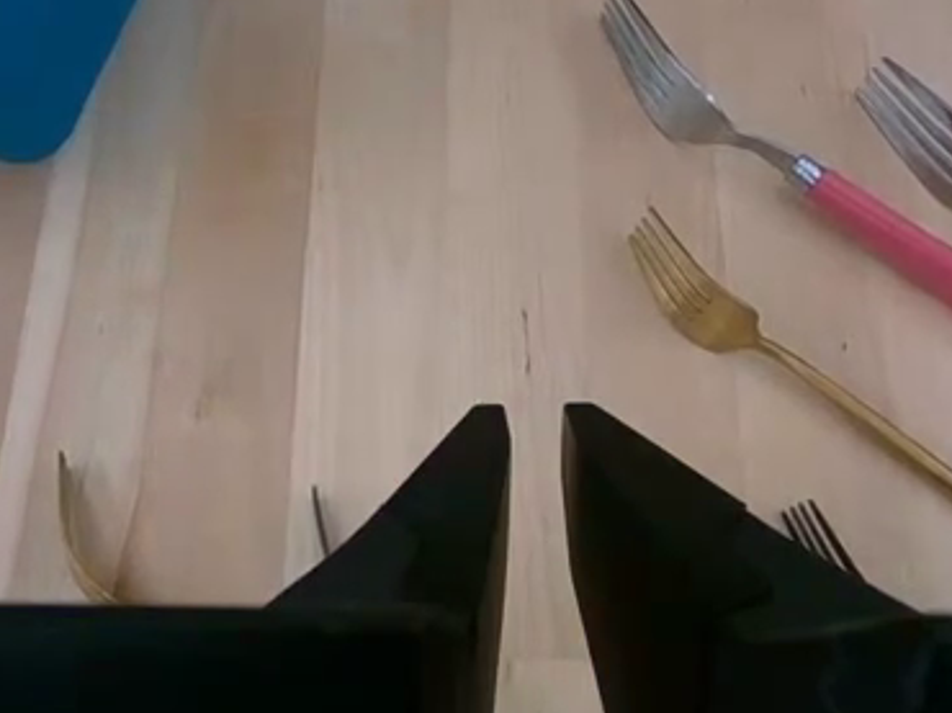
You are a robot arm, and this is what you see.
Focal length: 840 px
Is the target, the gold utensil near (716, 320), left or right of where the fingers are?
Answer:
Right.
Teleop check — nudging the hand 30 cm forward, would it still be short of the gold utensil near (716, 320)?
Answer:
No.
